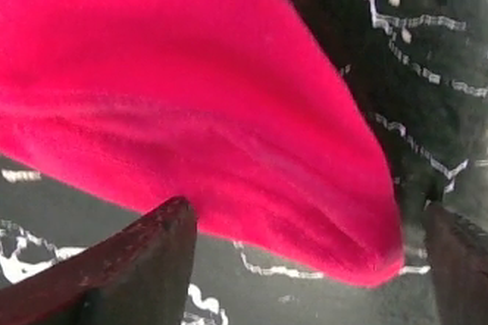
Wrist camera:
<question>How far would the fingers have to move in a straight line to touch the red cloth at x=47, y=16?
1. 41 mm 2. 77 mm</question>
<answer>2</answer>
